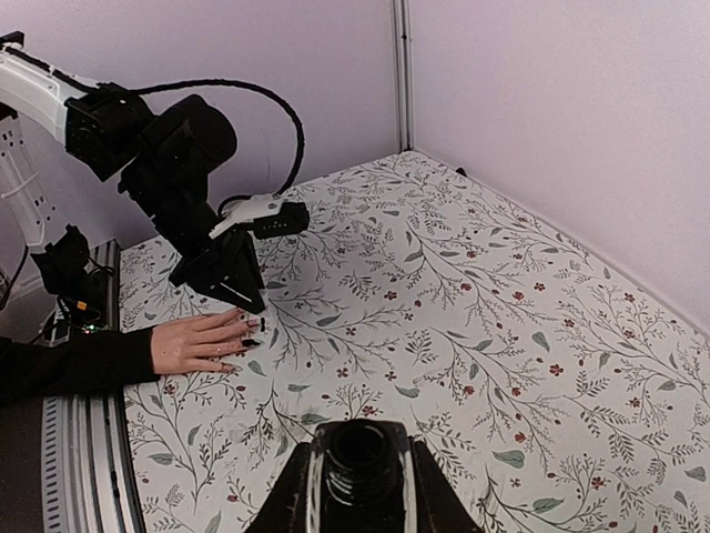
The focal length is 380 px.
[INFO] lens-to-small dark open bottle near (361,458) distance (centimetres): 7
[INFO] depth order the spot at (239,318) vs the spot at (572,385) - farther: spot at (239,318)
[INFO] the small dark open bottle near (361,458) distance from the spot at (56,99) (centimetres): 40
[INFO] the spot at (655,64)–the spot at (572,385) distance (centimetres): 42
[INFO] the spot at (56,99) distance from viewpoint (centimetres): 26
